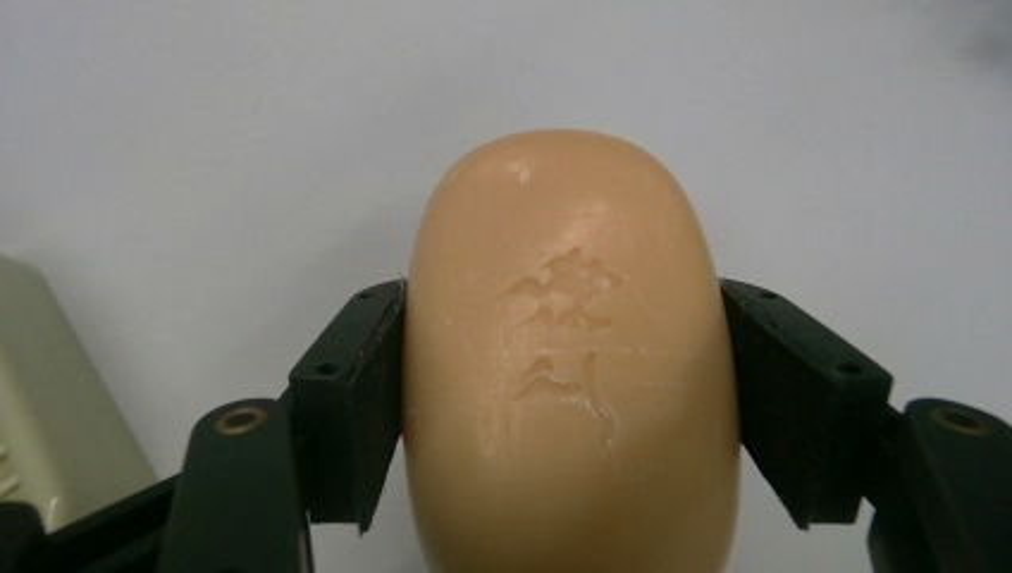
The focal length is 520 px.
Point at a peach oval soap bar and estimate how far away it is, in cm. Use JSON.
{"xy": [571, 414], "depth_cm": 7.3}
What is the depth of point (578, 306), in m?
0.078
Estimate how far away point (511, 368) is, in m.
0.076
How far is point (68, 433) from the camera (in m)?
0.128
